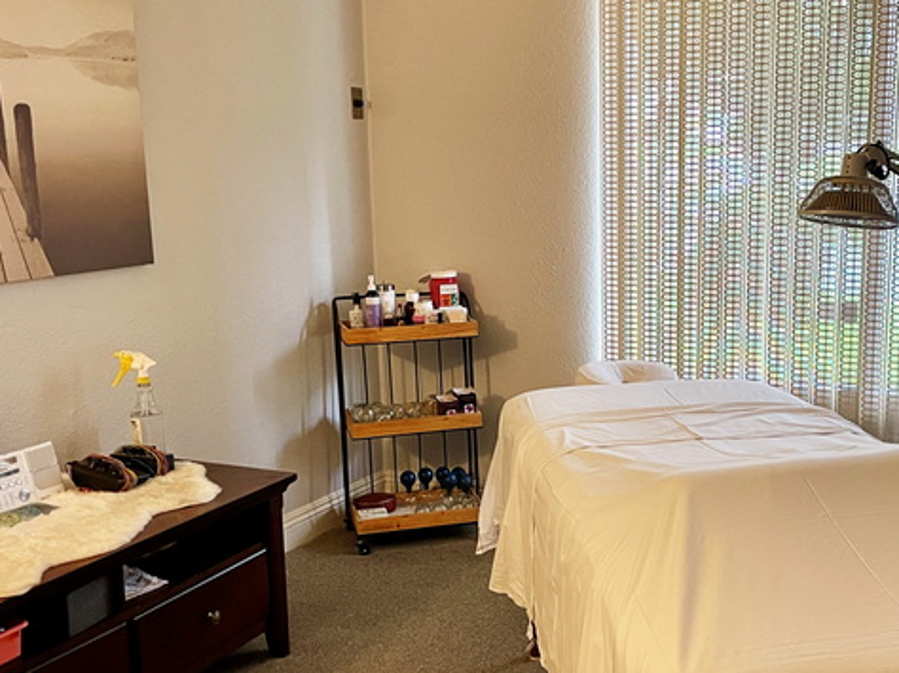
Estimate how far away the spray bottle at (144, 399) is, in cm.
294.5
